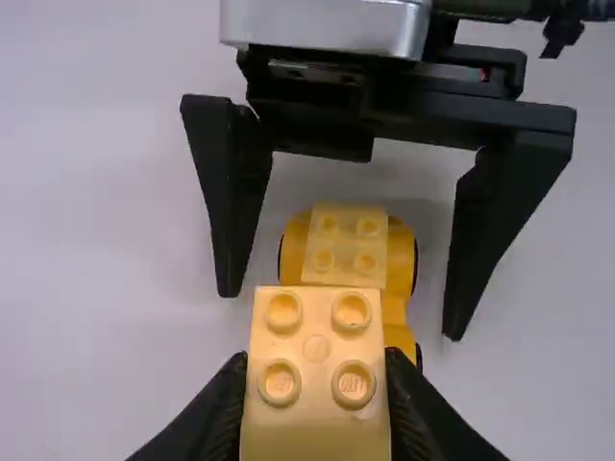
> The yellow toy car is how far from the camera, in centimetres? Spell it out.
Fifteen centimetres
